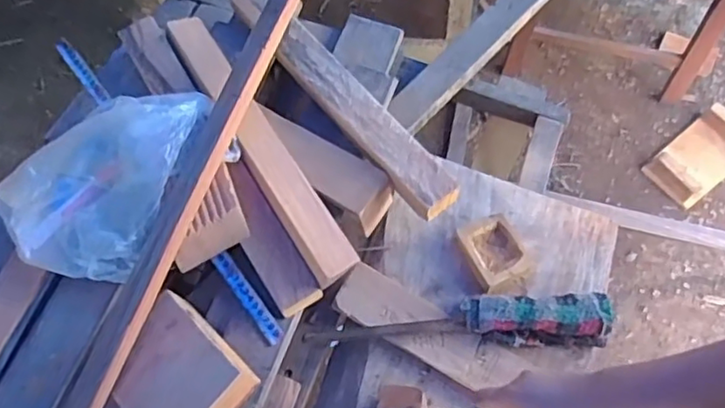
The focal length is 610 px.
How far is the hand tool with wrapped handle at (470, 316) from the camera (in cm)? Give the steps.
Edge pixels: (310, 333), (610, 333)
True size ≈ 34.2 cm
Apparent size = 610 - 310 = 300 px
Depth = focal length * true size / apparent size = 610 * 34.2 / 300 = 69.5 cm
